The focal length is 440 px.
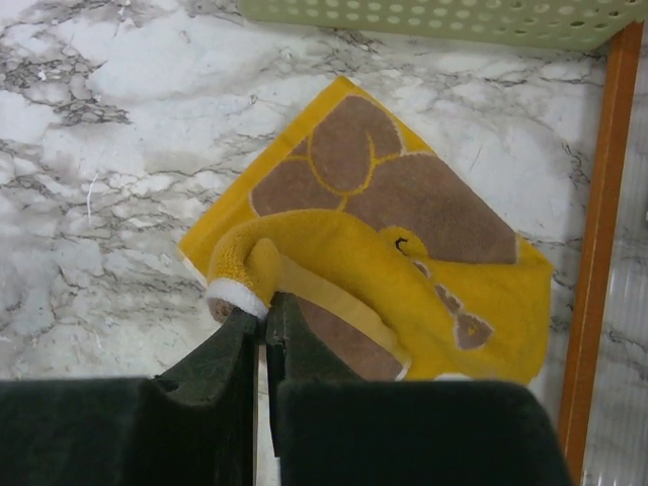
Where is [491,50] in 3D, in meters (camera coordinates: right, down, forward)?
(0.126, -0.146, 0.341)

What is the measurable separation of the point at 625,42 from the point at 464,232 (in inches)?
6.51

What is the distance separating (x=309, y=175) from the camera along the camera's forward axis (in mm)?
332

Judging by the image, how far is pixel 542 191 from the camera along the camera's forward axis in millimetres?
334

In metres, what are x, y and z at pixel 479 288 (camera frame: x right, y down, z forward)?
(0.108, 0.032, 0.315)

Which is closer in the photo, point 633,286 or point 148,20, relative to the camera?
point 633,286

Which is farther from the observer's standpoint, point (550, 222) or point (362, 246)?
point (550, 222)

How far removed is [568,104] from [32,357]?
463 mm

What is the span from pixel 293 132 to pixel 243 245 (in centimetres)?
20.7

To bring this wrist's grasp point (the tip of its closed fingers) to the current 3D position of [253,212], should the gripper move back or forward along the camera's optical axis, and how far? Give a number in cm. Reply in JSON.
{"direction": "forward", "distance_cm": 18.7}

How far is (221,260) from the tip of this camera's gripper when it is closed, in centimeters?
2.2

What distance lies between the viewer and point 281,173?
333mm

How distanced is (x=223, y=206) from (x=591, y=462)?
32.4cm

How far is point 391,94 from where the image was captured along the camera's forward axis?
13.45 inches

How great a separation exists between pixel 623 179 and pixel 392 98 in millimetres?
174

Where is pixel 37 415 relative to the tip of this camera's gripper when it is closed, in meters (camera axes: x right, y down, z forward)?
(-0.002, -0.007, -0.118)

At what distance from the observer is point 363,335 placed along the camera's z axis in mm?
273

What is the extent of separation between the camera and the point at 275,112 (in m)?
0.344

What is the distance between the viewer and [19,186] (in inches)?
13.69

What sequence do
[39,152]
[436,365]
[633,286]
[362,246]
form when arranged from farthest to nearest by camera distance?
1. [39,152]
2. [633,286]
3. [436,365]
4. [362,246]

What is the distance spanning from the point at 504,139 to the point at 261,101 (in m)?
0.187

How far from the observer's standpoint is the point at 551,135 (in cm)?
33.6

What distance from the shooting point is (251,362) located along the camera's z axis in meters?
0.085

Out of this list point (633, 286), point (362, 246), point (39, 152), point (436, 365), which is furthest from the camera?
point (39, 152)

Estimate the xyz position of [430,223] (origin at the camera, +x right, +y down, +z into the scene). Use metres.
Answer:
(0.078, -0.015, 0.330)

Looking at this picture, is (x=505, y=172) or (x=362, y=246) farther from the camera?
(x=505, y=172)

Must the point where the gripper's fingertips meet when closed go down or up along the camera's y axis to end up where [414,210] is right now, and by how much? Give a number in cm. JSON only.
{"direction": "up", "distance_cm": 4.4}
